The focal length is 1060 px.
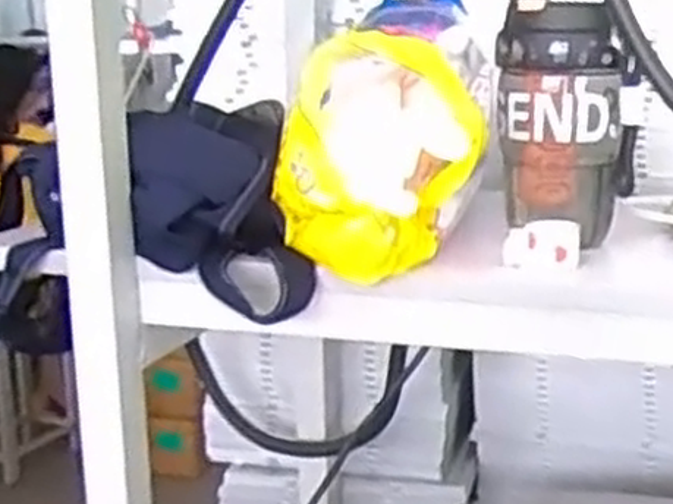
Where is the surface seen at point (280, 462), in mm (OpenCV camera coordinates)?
(-55, 213, 1086)

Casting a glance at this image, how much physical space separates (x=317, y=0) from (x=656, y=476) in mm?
576

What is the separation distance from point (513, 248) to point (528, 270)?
17 millimetres

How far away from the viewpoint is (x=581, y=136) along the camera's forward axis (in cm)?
64.6

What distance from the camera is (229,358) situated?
106.2 centimetres

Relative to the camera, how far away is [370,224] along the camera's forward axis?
2.013ft

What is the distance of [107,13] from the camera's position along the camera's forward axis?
65.3cm

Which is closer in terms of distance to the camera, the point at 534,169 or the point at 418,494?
the point at 534,169

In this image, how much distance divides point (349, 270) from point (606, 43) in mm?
210

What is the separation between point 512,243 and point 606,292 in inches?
2.67

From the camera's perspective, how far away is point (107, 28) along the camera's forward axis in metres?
0.651

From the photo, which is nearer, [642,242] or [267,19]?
[642,242]

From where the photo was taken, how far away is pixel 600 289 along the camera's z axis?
0.644 meters

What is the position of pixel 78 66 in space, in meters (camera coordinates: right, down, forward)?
(-0.148, -0.108, 0.638)

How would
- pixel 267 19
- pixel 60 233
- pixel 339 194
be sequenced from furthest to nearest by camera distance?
pixel 267 19 > pixel 60 233 > pixel 339 194

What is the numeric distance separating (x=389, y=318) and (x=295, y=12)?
357 mm

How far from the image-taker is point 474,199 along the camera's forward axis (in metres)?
0.739

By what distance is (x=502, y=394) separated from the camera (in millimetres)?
1083

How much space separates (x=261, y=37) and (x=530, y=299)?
0.468 meters

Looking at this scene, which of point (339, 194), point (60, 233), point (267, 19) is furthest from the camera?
point (267, 19)

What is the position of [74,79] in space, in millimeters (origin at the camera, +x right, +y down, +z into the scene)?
(-151, -100, 638)

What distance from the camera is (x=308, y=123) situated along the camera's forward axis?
60.8 centimetres

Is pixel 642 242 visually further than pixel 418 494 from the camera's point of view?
No
